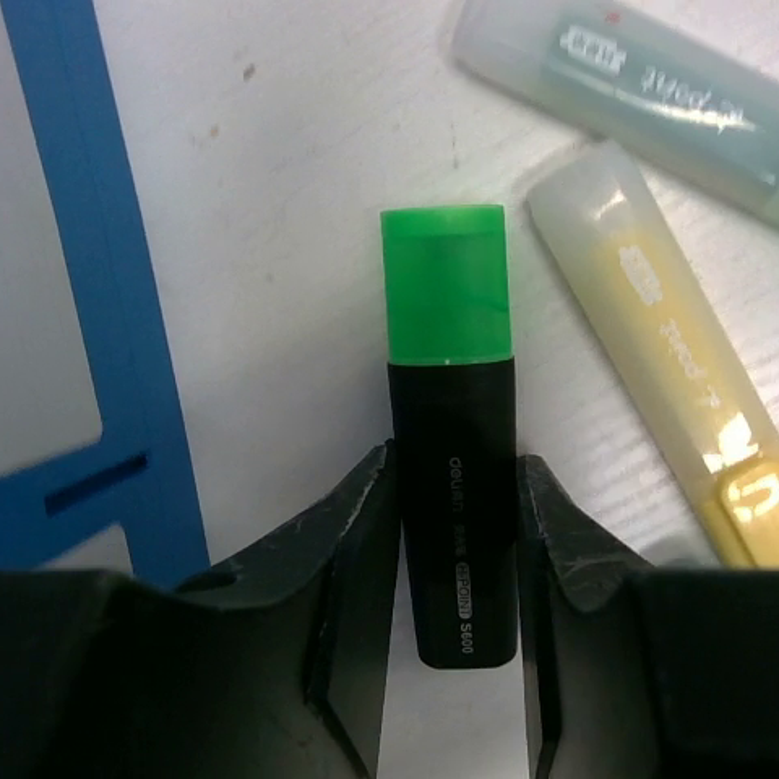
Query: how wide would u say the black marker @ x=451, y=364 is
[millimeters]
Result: 26mm
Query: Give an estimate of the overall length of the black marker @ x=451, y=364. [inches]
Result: It's about 4.0in long.
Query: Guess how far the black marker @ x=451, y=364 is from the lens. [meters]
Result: Roughly 0.130m.
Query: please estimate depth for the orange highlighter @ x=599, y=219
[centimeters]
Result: Approximately 13.5cm.
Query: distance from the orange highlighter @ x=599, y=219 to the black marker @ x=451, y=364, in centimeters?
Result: 4.4cm or so.
